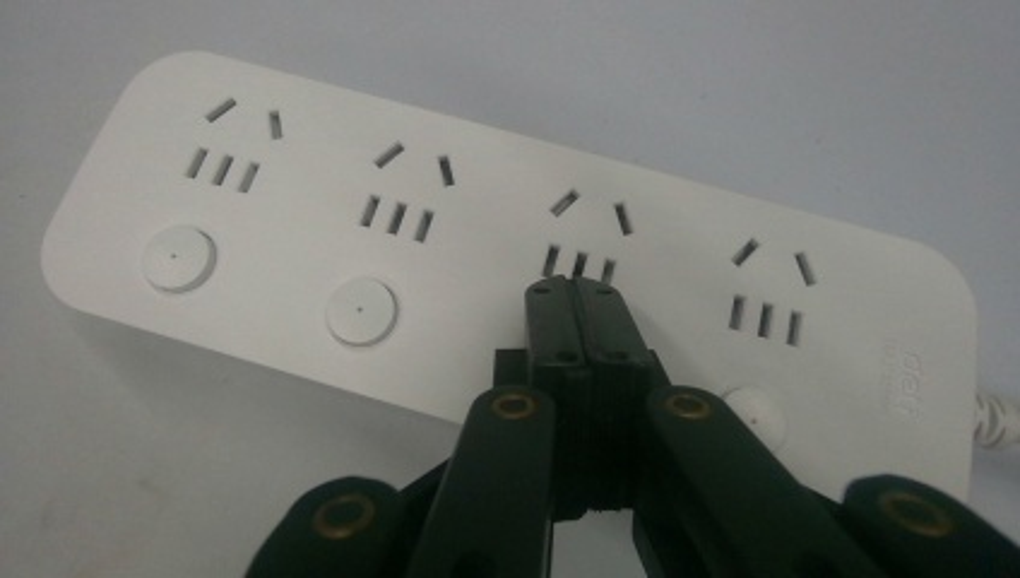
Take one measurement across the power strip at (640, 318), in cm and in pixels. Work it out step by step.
Actual size: about 20.1 cm
Opposite edges: (81, 170), (974, 407)
Size in the image = sqrt((974 - 81)^2 + (407 - 170)^2) = 924 px
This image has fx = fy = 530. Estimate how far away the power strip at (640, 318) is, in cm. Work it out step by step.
Depth = focal length * actual size / size in the image = 530 * 20.1 / 924 = 11.5 cm
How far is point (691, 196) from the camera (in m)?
0.119
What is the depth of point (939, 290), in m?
0.114
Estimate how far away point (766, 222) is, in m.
0.118
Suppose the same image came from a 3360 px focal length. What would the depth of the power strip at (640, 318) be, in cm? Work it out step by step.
Depth = focal length * actual size / size in the image = 3360 * 20.1 / 924 = 73.1 cm
